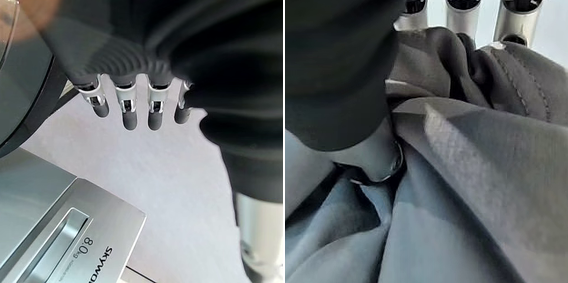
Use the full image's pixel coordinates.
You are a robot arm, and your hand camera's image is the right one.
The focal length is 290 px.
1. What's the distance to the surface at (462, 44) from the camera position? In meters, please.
0.107 meters
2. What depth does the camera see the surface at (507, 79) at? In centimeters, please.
9.9 centimeters
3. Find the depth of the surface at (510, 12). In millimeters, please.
119 millimeters
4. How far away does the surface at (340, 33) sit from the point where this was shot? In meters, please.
0.050 meters
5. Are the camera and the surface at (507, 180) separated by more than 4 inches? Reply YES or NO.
NO
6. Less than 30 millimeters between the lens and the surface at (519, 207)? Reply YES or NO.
NO
